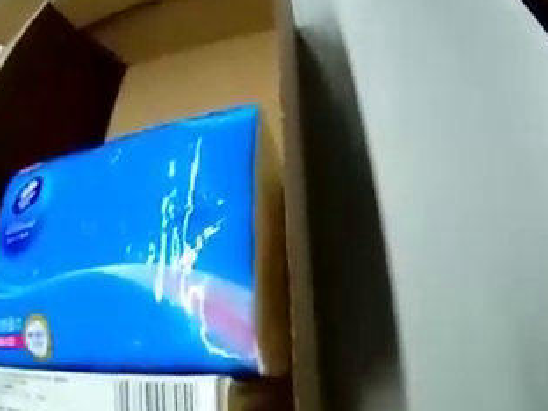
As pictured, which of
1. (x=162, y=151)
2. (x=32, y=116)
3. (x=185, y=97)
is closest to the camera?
(x=162, y=151)

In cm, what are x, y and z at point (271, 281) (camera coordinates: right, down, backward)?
(-0.1, 2.4, -11.6)

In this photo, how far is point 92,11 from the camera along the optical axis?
0.678 feet

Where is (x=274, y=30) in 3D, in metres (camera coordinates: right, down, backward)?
(-0.002, -0.125, -0.244)

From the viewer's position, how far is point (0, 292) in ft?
0.41

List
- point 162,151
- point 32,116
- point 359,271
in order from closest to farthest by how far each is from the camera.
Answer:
point 162,151, point 359,271, point 32,116

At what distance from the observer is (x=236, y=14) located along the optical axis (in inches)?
9.08

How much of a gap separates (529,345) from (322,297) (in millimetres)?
100

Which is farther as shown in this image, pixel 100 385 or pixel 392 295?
pixel 392 295

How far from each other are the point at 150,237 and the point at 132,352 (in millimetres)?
37

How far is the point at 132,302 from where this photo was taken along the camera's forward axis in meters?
0.11

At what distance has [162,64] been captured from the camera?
25.4cm

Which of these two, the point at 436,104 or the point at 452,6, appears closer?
the point at 436,104

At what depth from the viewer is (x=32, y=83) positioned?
18.7 cm

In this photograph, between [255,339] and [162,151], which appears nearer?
[255,339]

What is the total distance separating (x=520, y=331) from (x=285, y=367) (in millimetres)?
110

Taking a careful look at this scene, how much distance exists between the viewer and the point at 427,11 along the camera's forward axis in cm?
23.8

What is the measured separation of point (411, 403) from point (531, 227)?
4.16 inches

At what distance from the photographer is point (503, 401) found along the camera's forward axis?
0.398 feet

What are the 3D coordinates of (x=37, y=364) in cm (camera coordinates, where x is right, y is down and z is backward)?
(-9.1, 5.3, -10.9)

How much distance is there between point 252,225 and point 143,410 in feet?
0.21

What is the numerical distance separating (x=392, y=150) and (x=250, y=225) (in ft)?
0.34

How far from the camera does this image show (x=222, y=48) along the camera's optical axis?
246 millimetres
